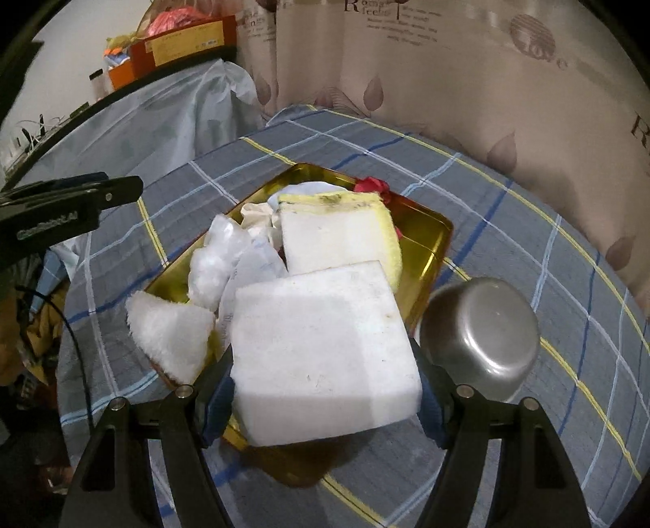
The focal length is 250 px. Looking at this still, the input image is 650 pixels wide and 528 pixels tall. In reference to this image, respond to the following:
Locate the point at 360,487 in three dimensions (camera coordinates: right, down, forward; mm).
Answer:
(25, 143, 123)

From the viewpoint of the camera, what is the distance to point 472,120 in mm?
297

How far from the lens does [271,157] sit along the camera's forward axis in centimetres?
35.2

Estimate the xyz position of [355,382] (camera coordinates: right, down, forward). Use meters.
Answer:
(0.012, 0.039, 0.086)

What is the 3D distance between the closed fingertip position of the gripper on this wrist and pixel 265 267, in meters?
0.058

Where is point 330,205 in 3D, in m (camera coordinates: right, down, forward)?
(0.004, -0.044, 0.152)

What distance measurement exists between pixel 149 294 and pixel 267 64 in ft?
1.827

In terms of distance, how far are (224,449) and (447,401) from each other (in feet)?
0.506

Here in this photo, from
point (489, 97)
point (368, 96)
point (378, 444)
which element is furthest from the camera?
point (368, 96)

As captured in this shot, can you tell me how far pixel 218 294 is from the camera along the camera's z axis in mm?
170

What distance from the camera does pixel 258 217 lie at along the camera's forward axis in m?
0.209

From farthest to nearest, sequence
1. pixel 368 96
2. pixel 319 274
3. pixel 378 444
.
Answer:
pixel 368 96 > pixel 378 444 > pixel 319 274

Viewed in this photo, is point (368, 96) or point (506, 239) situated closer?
point (506, 239)

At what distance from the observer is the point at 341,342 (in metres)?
0.092

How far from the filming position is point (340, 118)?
44.8 centimetres

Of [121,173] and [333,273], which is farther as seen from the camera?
[121,173]

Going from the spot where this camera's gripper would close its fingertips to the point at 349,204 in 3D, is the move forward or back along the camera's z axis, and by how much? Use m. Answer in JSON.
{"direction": "forward", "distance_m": 0.024}

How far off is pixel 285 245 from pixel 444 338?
0.128 metres

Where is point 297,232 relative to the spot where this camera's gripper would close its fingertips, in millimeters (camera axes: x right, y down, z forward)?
(-16, -61, 14)

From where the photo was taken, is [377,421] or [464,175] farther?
[464,175]

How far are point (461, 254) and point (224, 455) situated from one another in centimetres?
28.4

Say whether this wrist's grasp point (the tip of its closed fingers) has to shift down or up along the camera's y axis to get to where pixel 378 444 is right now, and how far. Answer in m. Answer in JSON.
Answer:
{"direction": "down", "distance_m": 0.080}

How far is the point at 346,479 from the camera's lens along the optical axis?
127 millimetres

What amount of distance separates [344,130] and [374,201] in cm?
33.6

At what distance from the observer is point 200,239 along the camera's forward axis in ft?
0.614

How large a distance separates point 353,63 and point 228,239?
1.601 ft

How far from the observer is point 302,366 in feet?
0.290
